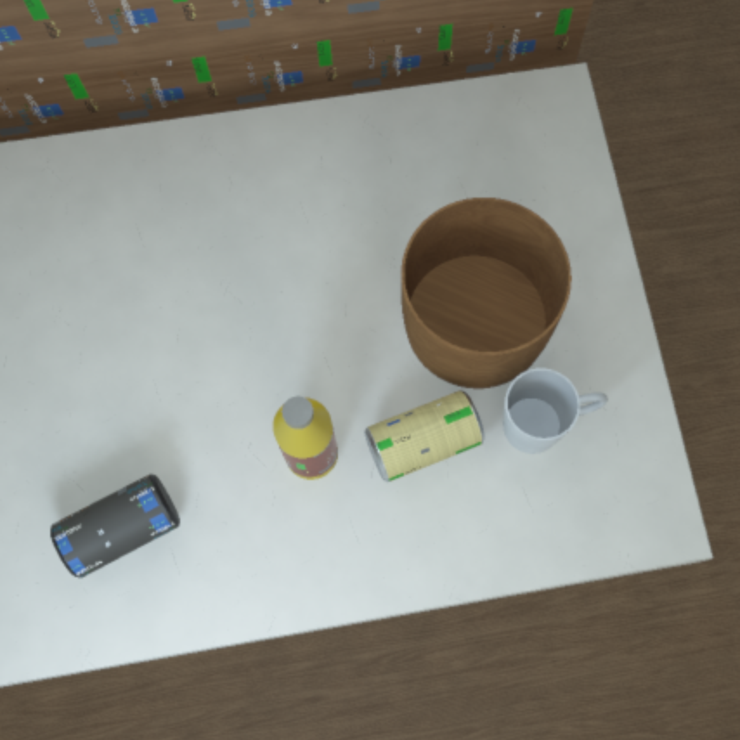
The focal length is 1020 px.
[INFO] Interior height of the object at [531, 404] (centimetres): 8.4
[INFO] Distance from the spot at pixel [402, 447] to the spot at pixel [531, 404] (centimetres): 17.4
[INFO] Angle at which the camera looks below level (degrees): 72
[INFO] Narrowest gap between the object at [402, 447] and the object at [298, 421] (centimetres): 3.3
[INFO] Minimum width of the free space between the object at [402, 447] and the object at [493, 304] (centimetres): 1.3
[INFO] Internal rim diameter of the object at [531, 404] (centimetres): 7.6
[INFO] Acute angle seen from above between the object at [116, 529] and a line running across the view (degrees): 28
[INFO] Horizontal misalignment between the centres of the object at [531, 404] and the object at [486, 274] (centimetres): 14.4
